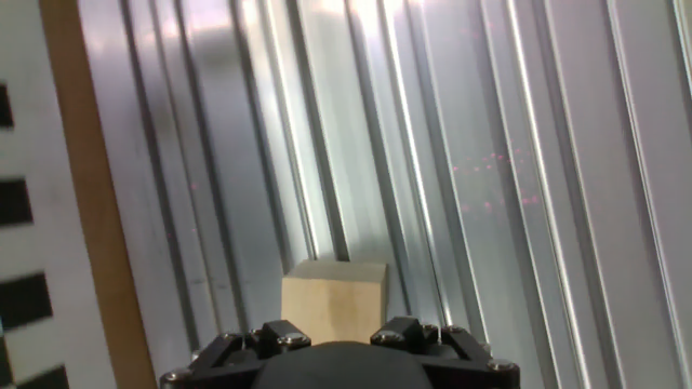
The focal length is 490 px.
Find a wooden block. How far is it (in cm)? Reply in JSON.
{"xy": [332, 291], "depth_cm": 28.3}
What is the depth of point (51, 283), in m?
0.311
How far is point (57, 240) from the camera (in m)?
0.319
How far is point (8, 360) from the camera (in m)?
0.281
